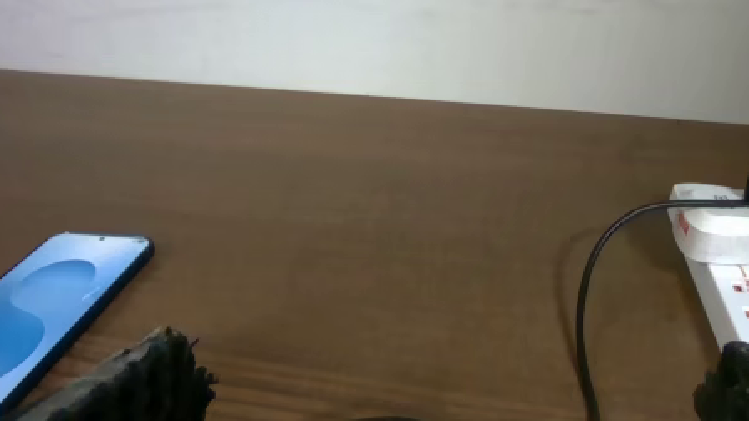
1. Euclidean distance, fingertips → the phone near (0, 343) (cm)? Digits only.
32.1
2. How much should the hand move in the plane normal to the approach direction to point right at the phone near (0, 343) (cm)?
24.8 to the left; 13.7 down
